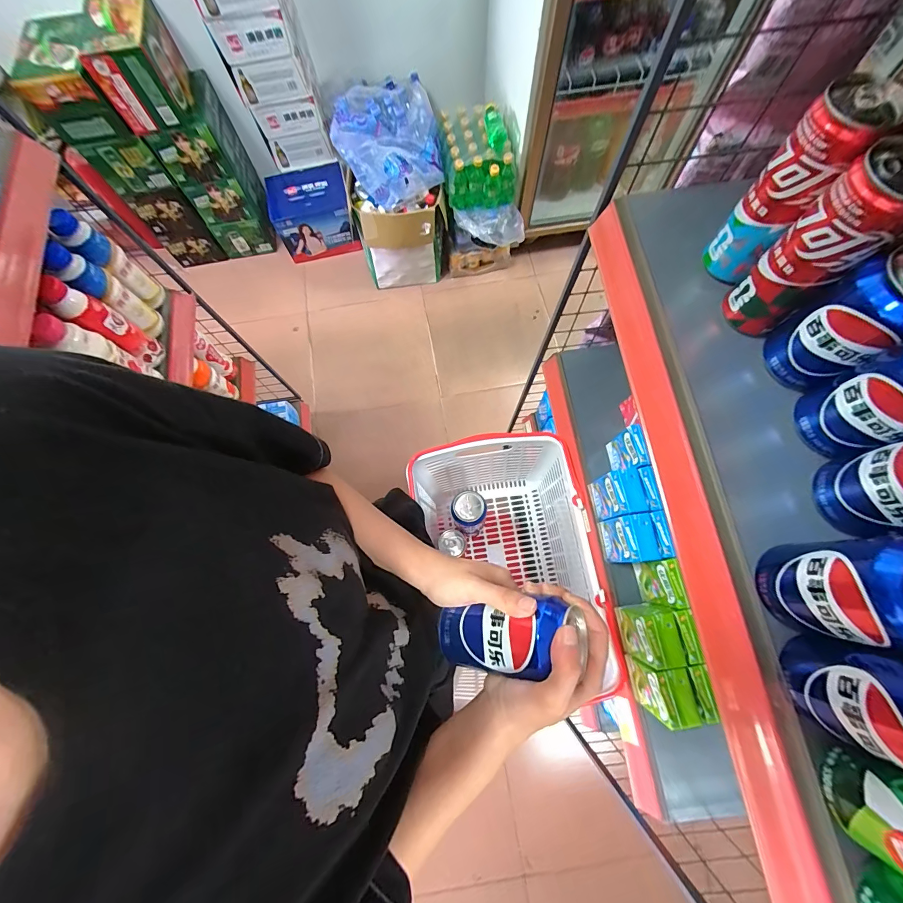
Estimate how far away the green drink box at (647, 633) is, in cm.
54.1
